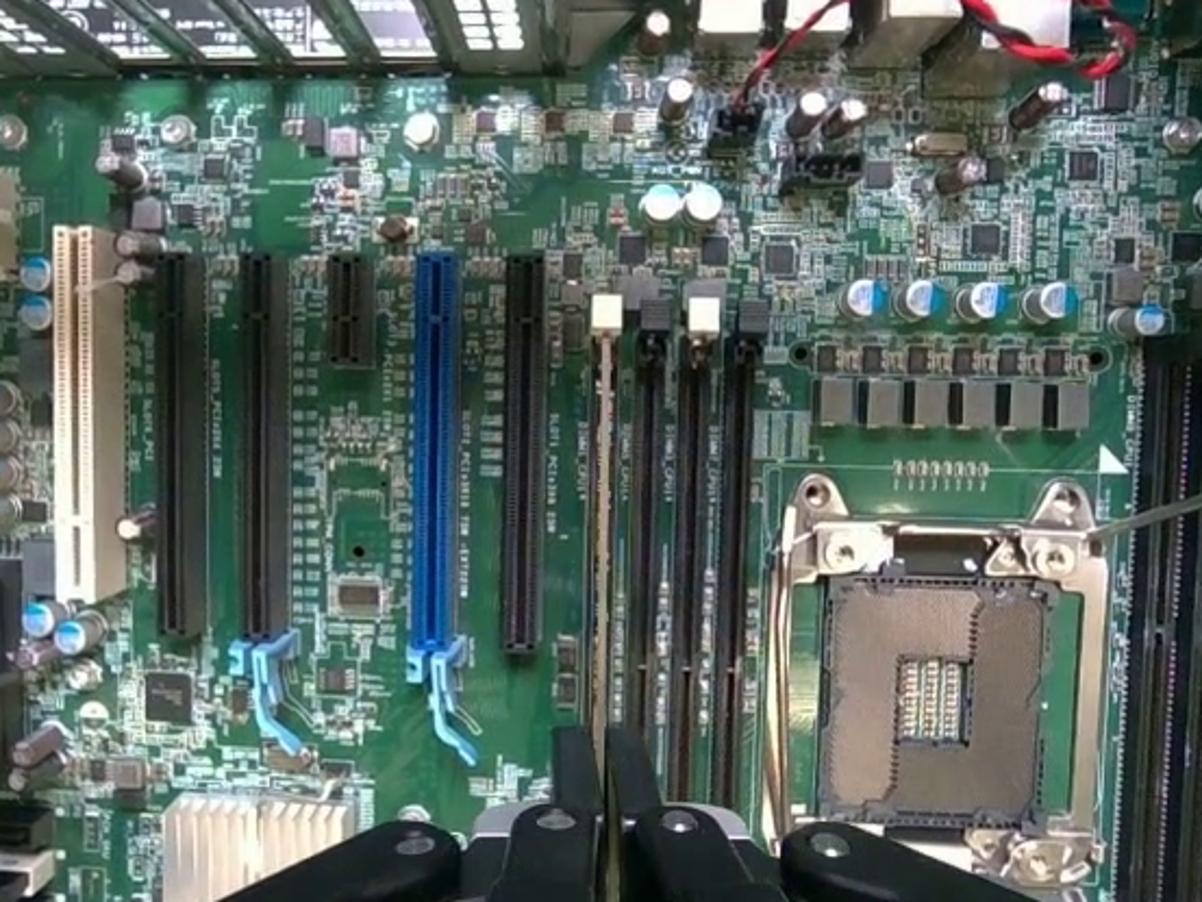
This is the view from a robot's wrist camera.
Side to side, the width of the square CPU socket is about 0.051 m.
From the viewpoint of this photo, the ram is 0.201 m away.
